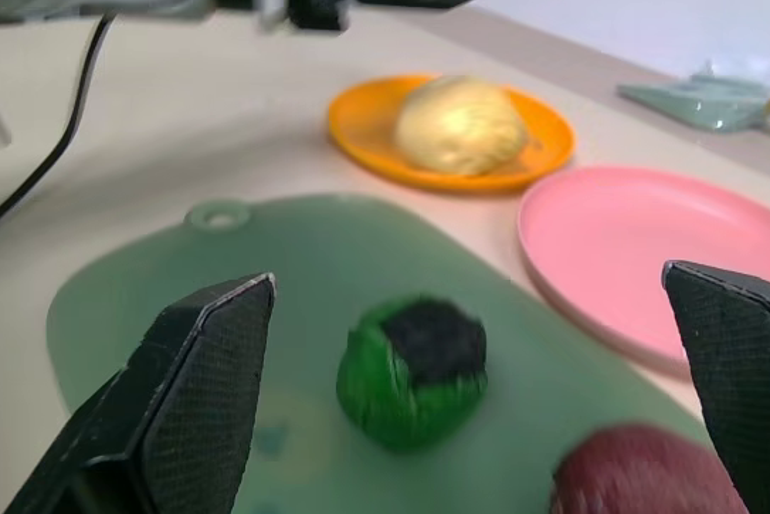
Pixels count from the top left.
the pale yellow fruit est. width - 6.6 centimeters
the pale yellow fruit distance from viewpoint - 37.0 centimeters
